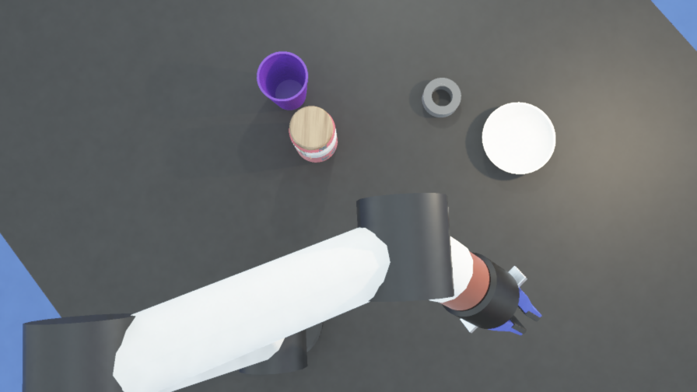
which is deeper pixel 439,262 or the cup at 283,79
Answer in a sentence.
=> The cup at 283,79 is more distant.
What's the distance between the jar at 313,134 and pixel 603,7? Answer in a sentence.
=> They're about 510 millimeters apart.
What's the z-distance of the bowl at 519,138 from the camera? Tell me briefly.
=> 924 millimeters, roughly.
